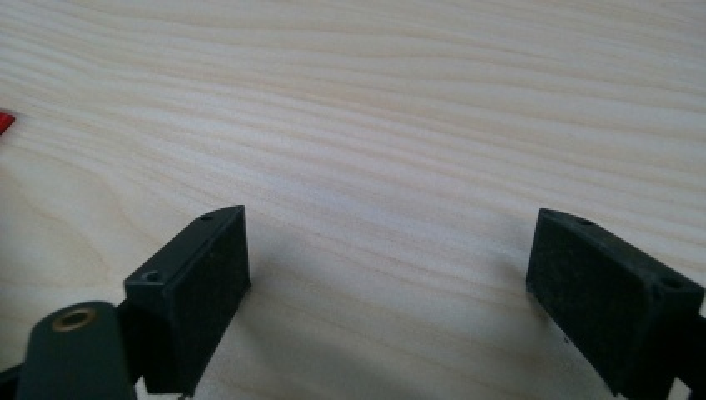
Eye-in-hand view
How far back from the spot at [615, 244] is the spot at [283, 159] along the optical axis (mm)? Format: JSON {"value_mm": 54}
What's the distance to the wooden table at [375, 125] from the camera position (mm)? Format: JSON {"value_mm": 130}
How far do you reckon the wooden table at [375, 125] is from the spot at [651, 62] (mm)? Format: JSON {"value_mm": 118}
The spot at [207, 100] vs the spot at [159, 369], which is nearer the lens? Format: JSON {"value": "spot at [159, 369]"}
please estimate depth for the spot at [305, 212]
Give it in mm. Format: JSON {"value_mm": 112}
If you stretched a string from the spot at [305, 212] straight to the spot at [615, 244], how long would it be (mm)? Format: JSON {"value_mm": 78}
Along the viewing direction, how far away is the spot at [27, 45] (mm)? Format: JSON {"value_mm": 151}
distance the spot at [283, 159] and the spot at [27, 45]
Give it in mm. Format: JSON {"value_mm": 127}
